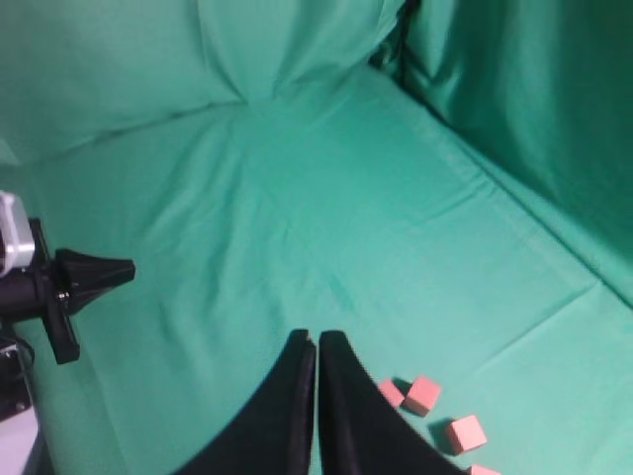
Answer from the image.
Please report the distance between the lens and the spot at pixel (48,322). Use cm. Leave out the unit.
44.9
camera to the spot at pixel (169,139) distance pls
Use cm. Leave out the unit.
82.0
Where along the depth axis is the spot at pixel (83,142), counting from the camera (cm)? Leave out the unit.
78.7
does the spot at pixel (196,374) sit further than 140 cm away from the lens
no
